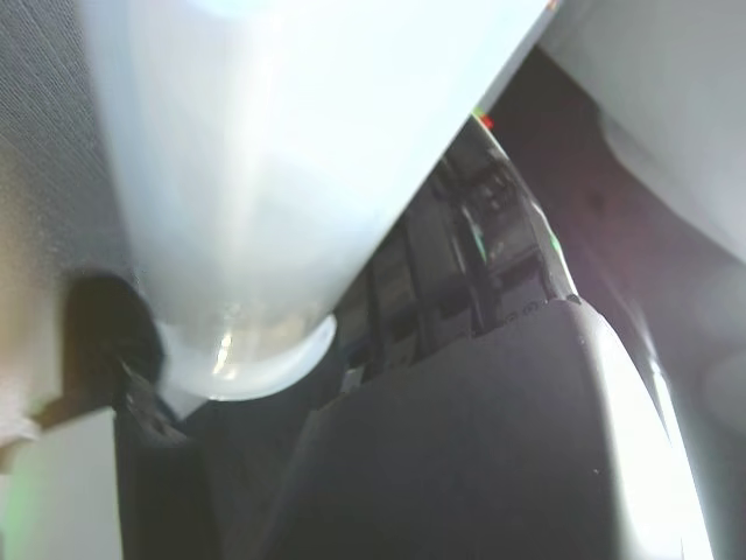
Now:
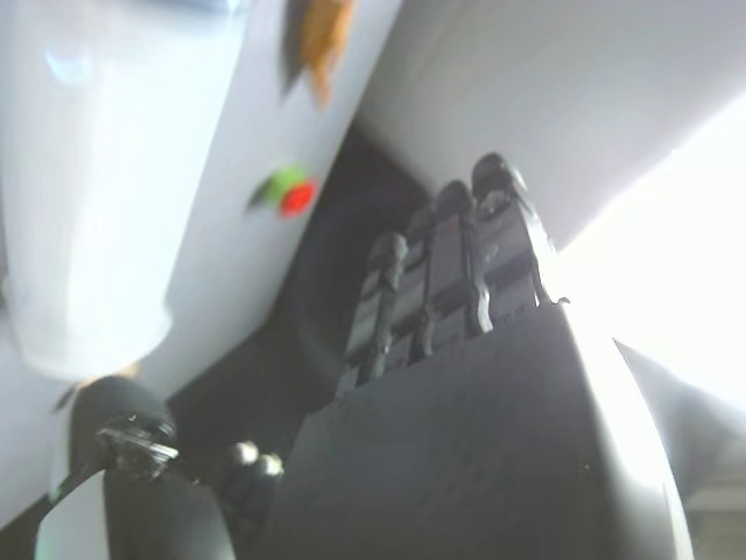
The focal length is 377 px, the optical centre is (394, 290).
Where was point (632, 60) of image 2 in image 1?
out of view
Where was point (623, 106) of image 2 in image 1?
out of view
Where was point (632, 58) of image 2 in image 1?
out of view
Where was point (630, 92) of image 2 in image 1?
out of view
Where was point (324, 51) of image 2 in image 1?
out of view
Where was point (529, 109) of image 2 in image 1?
out of view
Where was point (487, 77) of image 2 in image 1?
out of view
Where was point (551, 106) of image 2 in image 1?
out of view
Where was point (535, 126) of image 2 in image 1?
out of view
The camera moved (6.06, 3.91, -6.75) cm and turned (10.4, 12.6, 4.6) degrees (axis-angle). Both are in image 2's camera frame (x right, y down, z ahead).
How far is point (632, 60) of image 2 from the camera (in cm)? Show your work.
In image 1: out of view, so can't triangulate
Depth by eye: about 34.7 cm
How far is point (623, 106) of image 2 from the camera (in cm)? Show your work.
In image 1: out of view, so can't triangulate
Depth by eye: about 37.6 cm
